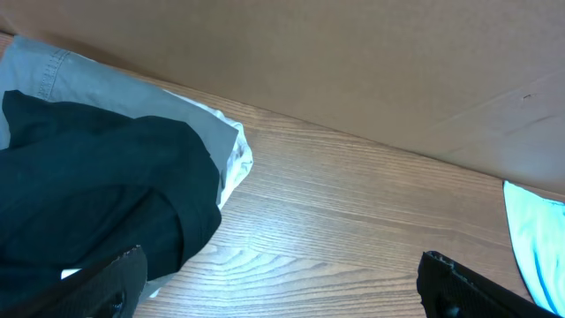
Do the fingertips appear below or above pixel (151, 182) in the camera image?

Below.

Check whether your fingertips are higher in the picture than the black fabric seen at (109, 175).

No.

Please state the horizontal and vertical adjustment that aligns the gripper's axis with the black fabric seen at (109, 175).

Left by 17.6 cm, then down by 6.8 cm.

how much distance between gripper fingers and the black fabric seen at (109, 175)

About 26.0 cm.

